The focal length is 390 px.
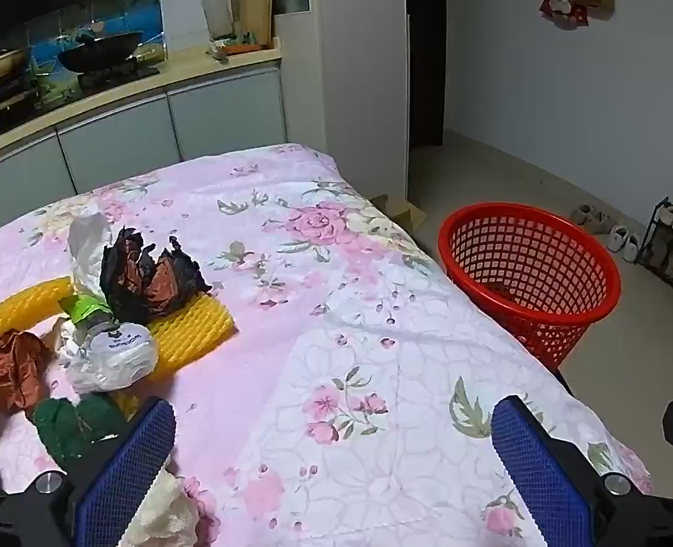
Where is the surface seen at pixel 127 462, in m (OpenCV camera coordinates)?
(-0.049, 0.043, 0.074)

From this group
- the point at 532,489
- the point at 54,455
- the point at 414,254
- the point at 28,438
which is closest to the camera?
the point at 532,489

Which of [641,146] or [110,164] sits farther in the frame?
[641,146]

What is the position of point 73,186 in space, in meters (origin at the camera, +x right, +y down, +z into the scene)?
(-0.808, -0.279, 1.003)

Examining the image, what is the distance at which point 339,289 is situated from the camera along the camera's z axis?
312 mm

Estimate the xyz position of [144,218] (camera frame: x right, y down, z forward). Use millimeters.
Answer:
(-231, -69, 432)

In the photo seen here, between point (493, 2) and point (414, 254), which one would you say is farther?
point (493, 2)

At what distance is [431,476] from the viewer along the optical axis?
187 mm

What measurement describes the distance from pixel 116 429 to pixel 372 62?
1133mm

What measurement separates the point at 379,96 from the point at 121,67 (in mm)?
915

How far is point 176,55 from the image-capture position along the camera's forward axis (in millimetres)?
1383

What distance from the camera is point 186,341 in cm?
25.9

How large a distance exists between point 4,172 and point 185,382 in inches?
44.70

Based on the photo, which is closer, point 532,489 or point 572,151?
point 532,489

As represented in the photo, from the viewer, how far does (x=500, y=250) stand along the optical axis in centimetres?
47.5

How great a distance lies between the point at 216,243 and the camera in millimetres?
378

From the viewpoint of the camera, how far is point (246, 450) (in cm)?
20.6

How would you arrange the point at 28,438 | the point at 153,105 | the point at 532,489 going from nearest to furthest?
the point at 532,489 → the point at 28,438 → the point at 153,105

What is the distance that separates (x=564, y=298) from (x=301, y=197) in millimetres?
347

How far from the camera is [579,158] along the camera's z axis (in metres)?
1.717

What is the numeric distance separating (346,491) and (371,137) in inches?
45.14

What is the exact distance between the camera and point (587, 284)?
394mm

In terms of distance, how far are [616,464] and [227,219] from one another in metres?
0.414
